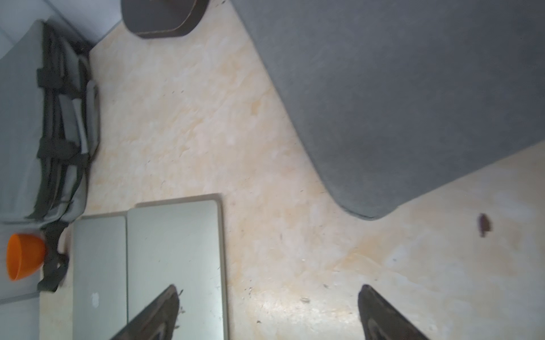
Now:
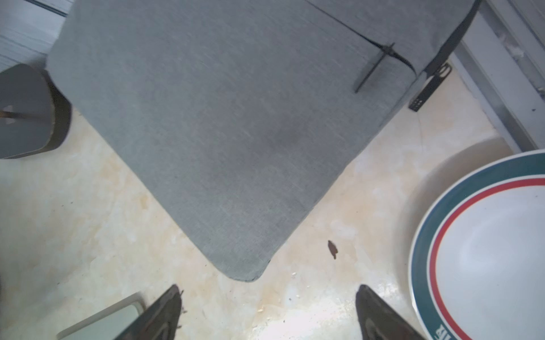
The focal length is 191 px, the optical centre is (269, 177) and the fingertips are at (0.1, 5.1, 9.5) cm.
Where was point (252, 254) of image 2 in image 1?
[387, 188]
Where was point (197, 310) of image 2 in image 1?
[275, 231]
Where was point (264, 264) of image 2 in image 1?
[398, 204]
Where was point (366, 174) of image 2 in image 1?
out of view
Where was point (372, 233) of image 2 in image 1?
out of view
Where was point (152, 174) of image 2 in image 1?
[292, 69]
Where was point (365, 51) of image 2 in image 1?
out of view
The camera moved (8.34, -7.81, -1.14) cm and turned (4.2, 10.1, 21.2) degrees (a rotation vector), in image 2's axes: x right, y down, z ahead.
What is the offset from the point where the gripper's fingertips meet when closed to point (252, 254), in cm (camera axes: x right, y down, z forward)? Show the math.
In image 1: (387, 188)
Lens distortion: small
Corrected for the turn = (387, 188) rotated by (-4.2, -10.1, -21.2) degrees = (344, 166)
Shift in x = 344 - 252 = 92 px
Pixels from centre = 344 - 269 = 75 px
Depth = (focal length * move right - pixels from centre * move ahead) / shift = (191 * 8.34 - 75 * (-1.14)) / 92 = (1592.94 - (-85.5)) / 92 = 1678.44 / 92 = 18.2 cm
Right of the camera ≈ -1.6 cm
Down from the camera ≈ 6.9 cm
Offset = (right, down, depth) - fingertips = (-1.6, 6.9, 18.2) - (0.1, 5.1, 9.5) = (-1.7, 1.8, 8.7) cm
Would closing now pinch that exact spot? no
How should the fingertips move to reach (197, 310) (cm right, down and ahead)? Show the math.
In image 1: (275, 231)
Lens distortion: small
Corrected for the turn = (275, 231) rotated by (-4.2, -10.1, -21.2) degrees = (264, 246)
Shift in x = 264 - 197 = 67 px
Pixels from centre = 264 - 269 = -5 px
Depth = (focal length * move right - pixels from centre * move ahead) / shift = (191 * 8.34 - (-5) * (-1.14)) / 67 = (1592.94 - 5.7) / 67 = 1587.24 / 67 = 23.7 cm
Right of the camera ≈ -8.9 cm
Down from the camera ≈ 15.5 cm
Offset = (right, down, depth) - fingertips = (-8.9, 15.5, 23.7) - (0.1, 5.1, 9.5) = (-9.0, 10.4, 14.2) cm
Would closing now pinch that exact spot? no
